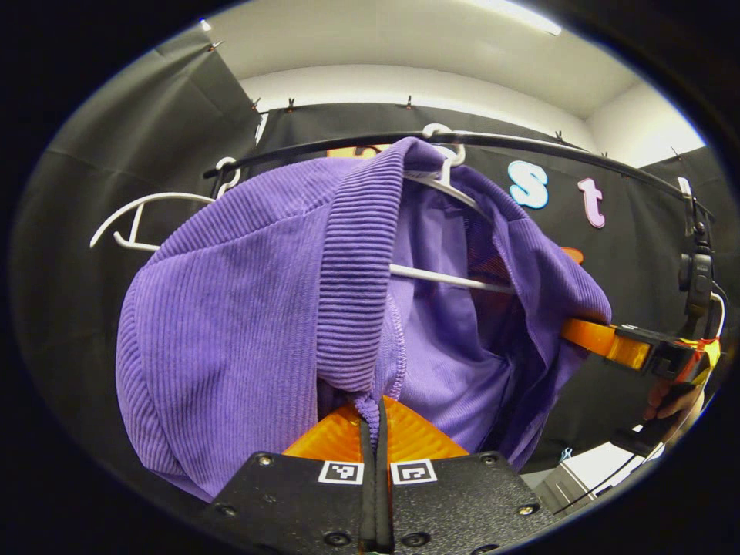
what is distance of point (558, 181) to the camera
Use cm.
78.3 cm

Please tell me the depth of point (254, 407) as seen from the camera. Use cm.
9.4 cm

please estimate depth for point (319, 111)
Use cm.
87.4 cm

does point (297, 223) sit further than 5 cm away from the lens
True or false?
True

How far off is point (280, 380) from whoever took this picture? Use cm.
9.4 cm

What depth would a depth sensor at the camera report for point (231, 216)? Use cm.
9.9 cm

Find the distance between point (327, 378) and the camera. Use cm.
9.6 cm

